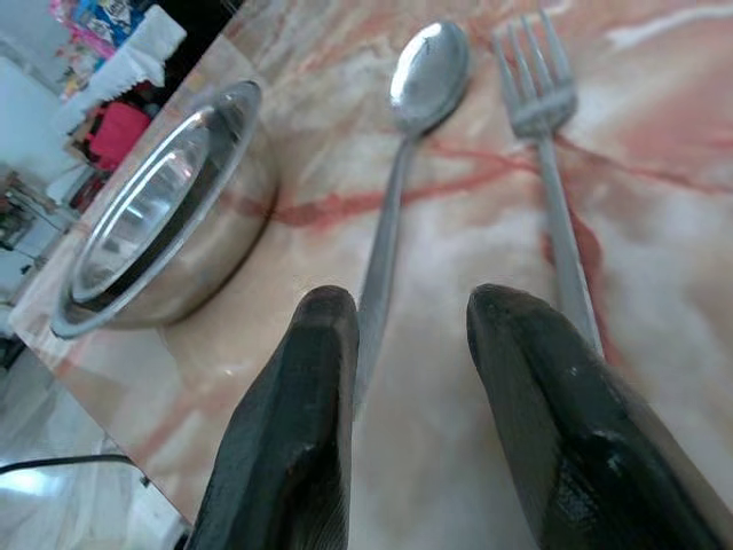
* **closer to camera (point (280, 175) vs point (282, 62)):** point (280, 175)
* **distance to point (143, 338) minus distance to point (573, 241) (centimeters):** 13.8
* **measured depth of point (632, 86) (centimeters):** 14.0
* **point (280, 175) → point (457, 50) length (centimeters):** 12.1
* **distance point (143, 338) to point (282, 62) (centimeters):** 28.6
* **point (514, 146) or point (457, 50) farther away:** point (457, 50)
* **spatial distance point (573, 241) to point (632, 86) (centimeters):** 5.9
